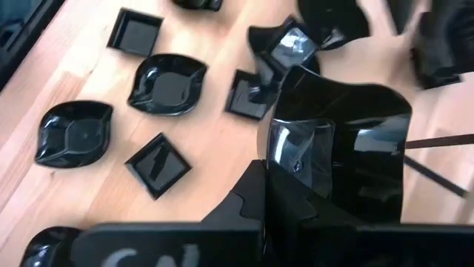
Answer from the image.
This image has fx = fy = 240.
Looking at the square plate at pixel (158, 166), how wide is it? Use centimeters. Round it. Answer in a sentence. For the square plate at pixel (158, 166), the width is 6 centimetres.
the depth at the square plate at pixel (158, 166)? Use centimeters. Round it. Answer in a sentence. Seen from the camera, the square plate at pixel (158, 166) lies at a depth of 32 centimetres.
